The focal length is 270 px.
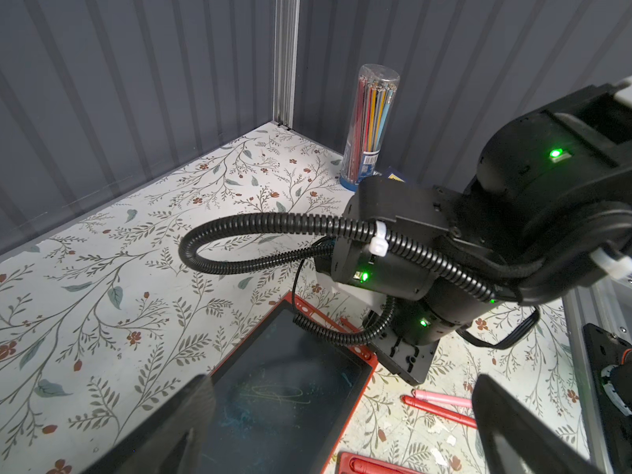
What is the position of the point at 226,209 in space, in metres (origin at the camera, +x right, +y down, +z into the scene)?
(-0.146, -0.042, 0.458)

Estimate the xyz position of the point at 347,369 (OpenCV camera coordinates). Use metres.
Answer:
(0.038, 0.145, 0.309)

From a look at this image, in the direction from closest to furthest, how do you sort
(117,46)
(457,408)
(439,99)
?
(457,408) < (117,46) < (439,99)

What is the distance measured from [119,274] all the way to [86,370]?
0.358 feet

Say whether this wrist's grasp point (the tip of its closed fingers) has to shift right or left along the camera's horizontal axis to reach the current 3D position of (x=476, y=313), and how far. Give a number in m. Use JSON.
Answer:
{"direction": "right", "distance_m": 0.094}

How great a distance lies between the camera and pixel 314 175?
0.559m

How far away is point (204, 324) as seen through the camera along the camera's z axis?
0.327 m

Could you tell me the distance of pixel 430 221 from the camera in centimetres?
14.1

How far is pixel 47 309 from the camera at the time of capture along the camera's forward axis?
1.049 ft

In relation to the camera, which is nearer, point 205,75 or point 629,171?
point 629,171

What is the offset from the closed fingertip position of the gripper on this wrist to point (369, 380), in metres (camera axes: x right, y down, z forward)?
(0.054, 0.105, 0.209)

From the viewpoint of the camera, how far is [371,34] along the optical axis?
0.523 m

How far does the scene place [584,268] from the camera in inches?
4.17

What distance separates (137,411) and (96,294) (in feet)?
0.477

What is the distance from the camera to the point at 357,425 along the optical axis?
0.903ft

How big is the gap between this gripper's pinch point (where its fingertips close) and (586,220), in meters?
0.115

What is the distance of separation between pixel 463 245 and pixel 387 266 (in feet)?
0.137

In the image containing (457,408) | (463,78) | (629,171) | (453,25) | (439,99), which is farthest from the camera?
(439,99)

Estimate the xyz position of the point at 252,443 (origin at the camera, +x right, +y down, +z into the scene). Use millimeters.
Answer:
(-58, 181, 256)

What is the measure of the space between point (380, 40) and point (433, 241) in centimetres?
53.2

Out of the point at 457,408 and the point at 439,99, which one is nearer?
the point at 457,408

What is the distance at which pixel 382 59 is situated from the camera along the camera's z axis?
534 millimetres

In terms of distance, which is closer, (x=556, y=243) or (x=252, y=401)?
(x=556, y=243)

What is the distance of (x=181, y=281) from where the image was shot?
0.361 metres

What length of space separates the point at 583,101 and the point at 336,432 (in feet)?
1.019

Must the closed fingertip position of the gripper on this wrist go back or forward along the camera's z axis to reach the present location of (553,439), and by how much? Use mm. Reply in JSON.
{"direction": "back", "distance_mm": 35}

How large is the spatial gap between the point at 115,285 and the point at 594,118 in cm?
45.8
